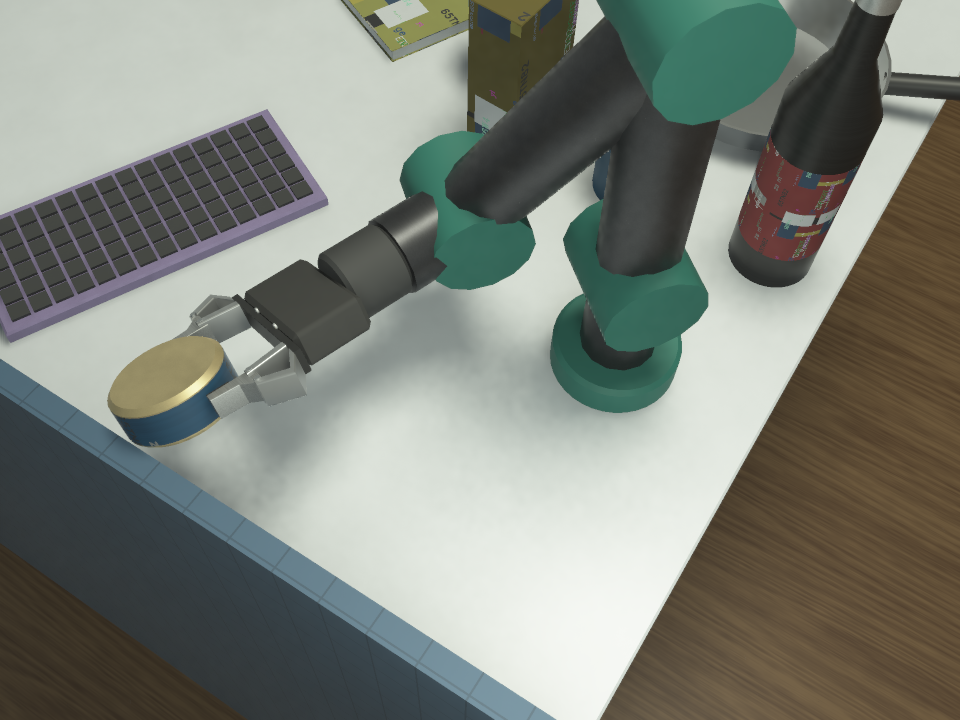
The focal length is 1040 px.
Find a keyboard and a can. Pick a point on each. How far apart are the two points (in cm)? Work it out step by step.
Keyboard: pixel (148, 221), depth ≈ 93.5 cm
Can: pixel (170, 391), depth ≈ 68.5 cm
Gap across the image ≈ 17.3 cm
Depth gap = 93.5 - 68.5 = 25.0 cm
Distance = √(gap across the image² + depth gap²) = √(17.3² + 25.0²) = 30.4 cm
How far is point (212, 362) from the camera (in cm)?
69.9
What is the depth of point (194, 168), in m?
0.969
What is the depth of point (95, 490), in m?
0.806
